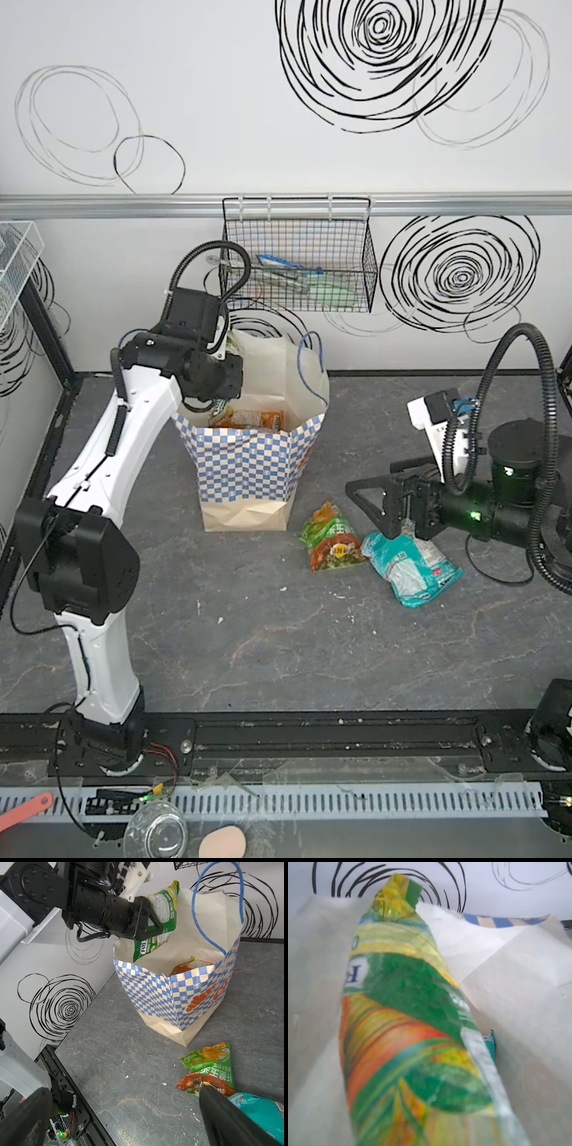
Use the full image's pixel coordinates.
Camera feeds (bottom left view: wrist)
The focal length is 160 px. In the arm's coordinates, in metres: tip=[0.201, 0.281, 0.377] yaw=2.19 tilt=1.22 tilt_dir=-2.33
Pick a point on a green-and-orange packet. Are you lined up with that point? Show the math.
Green-and-orange packet: at (207, 1071)
Where the gripper would land, going straight down: (201, 1131)
Error right in the image ≈ 0.049 m
Error up in the image ≈ 0.091 m
Image right, in the arm's axes = (cos(yaw), sin(yaw)) = (cos(2.19), sin(2.19)) = (-0.580, 0.814)
Image up, in the arm's axes = (-sin(yaw), cos(yaw)) = (-0.814, -0.580)
Move = error right × image right + error up × image up = 0.049 × (-0.580, 0.814) + 0.091 × (-0.814, -0.580) = (-0.102, -0.013) m
New position = tip + move = (0.201, 0.281) + (-0.102, -0.013) = (0.099, 0.268) m
Length of the move = √((-0.102)² + (-0.013)²) = 0.103 m
Lined up (within 0.02 m)? 0.103 ≥ 0.02, so no
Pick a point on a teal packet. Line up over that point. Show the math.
Teal packet: at (279, 1117)
Where the gripper would land, going straight down: (201, 1131)
Error right in the image ≈ 0.135 m
Error up in the image ≈ 0.010 m
Image right, in the arm's axes = (cos(yaw), sin(yaw)) = (cos(2.19), sin(2.19)) = (-0.580, 0.814)
Image up, in the arm's axes = (-sin(yaw), cos(yaw)) = (-0.814, -0.580)
Move = error right × image right + error up × image up = 0.135 × (-0.580, 0.814) + 0.010 × (-0.814, -0.580) = (-0.086, 0.104) m
New position = tip + move = (0.201, 0.281) + (-0.086, 0.104) = (0.115, 0.385) m
Length of the move = √((-0.086)² + 0.104²) = 0.135 m
Lined up to begin with (within 0.02 m)? 0.135 ≥ 0.02, so no
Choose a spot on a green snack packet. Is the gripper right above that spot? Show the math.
Green snack packet: at (164, 903)
Where the gripper would land, going straight down: (201, 1131)
Error right in the image ≈ 0.066 m (as if seen from straight overhead; perspective puts the point's pixel left of the landing spot)
Error up in the image ≈ 0.321 m
Image right, in the arm's axes = (cos(yaw), sin(yaw)) = (cos(2.19), sin(2.19)) = (-0.580, 0.814)
Image up, in the arm's axes = (-sin(yaw), cos(yaw)) = (-0.814, -0.580)
Move = error right × image right + error up × image up = 0.066 × (-0.580, 0.814) + 0.321 × (-0.814, -0.580) = (-0.300, -0.132) m
New position = tip + move = (0.201, 0.281) + (-0.300, -0.132) = (-0.099, 0.149) m
Length of the move = √((-0.300)² + (-0.132)²) = 0.328 m
Lined up (within 0.02 m)? 0.328 ≥ 0.02, so no
